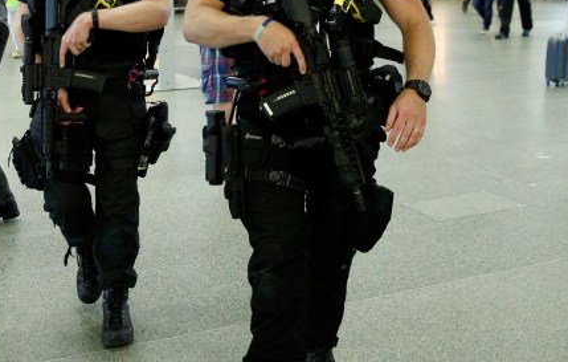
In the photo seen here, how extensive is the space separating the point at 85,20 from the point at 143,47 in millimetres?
341

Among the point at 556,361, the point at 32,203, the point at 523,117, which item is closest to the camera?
the point at 556,361

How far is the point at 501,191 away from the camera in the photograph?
5.84 m

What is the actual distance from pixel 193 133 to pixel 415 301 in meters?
3.90

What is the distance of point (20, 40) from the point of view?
3978mm

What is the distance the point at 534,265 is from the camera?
4.50m

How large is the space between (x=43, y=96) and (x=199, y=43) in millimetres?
1037

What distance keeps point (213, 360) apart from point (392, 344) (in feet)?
2.17

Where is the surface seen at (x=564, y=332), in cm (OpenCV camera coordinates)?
(106, 57, 372)

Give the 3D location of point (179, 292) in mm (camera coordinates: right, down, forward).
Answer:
(-447, 473, 4186)

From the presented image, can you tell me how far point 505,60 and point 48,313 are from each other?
9.24 metres

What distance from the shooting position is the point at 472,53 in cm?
1290

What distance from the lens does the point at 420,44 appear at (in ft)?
9.66

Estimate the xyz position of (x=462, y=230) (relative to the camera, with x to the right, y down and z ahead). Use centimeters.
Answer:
(93, 25, 507)

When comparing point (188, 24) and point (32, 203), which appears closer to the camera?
point (188, 24)

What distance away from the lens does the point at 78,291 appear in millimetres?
4044

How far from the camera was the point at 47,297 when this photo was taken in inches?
164

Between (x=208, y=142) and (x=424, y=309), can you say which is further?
(x=424, y=309)

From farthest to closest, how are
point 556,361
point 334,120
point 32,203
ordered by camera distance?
point 32,203 > point 556,361 > point 334,120

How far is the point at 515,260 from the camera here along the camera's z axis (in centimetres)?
457

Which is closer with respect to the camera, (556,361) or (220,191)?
(556,361)

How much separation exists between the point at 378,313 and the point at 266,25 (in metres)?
1.62

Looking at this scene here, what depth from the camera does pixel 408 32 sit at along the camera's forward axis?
117 inches
